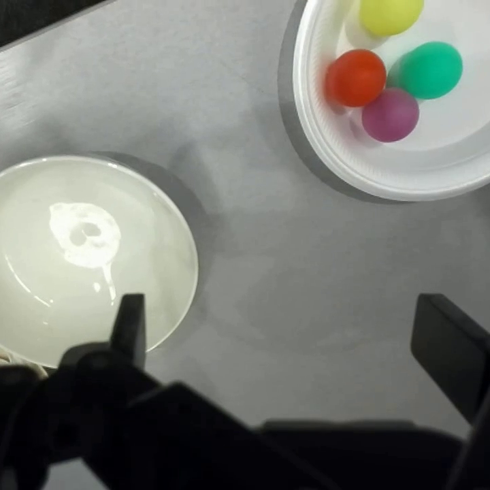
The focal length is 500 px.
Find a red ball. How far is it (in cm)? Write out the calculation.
Location: (356, 79)
Edge pixels: (324, 77), (386, 77)
Span in pixels = 386 - 324 = 62 px
Actual span ~ 4.2 cm
Distance = focal length * actual span / span in pixels = 500 * 4.2 / 62 = 33.9 cm
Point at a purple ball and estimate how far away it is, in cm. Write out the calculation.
Location: (388, 118)
Edge pixels: (376, 98), (407, 135)
Span in pixels = sqrt((407 - 376)**2 + (135 - 98)**2) = 48 px
Actual span ~ 3.4 cm
Distance = focal length * actual span / span in pixels = 500 * 3.4 / 48 = 35.4 cm
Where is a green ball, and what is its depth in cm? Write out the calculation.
Location: (428, 70)
Edge pixels: (403, 56), (457, 83)
Span in pixels = sqrt((457 - 403)**2 + (83 - 56)**2) = 60 px
Actual span ~ 4.1 cm
Distance = focal length * actual span / span in pixels = 500 * 4.1 / 60 = 34.2 cm
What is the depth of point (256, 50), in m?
0.369
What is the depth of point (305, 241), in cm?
44.3
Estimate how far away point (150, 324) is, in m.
0.399
